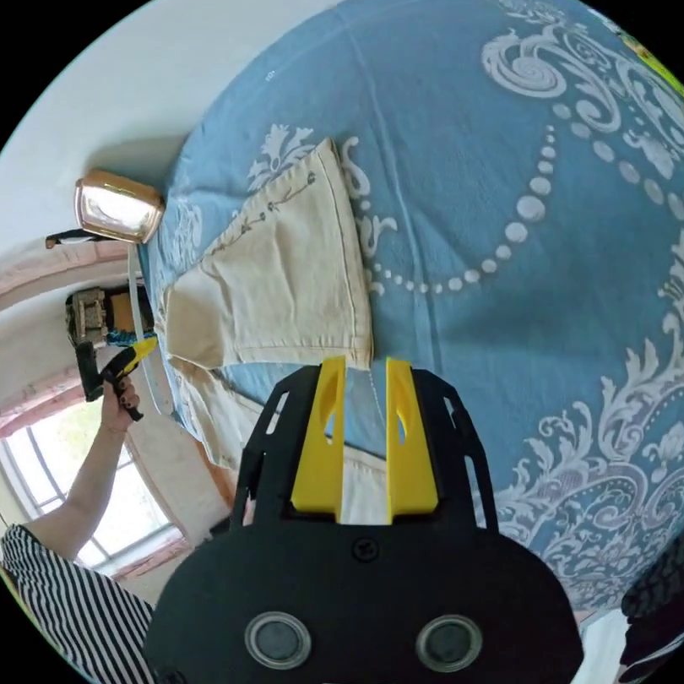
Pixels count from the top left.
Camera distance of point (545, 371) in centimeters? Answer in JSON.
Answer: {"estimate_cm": 15.0}
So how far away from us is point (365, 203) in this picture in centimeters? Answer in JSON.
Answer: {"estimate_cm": 22.8}
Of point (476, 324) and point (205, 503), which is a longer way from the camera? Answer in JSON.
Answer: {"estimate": "point (205, 503)"}
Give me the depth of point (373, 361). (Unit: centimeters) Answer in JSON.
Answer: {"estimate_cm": 26.3}
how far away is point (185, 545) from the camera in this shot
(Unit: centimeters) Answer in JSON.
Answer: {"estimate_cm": 248.6}
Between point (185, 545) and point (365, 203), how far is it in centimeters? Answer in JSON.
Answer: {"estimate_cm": 479.3}
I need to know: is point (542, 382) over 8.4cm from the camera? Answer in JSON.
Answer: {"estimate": true}
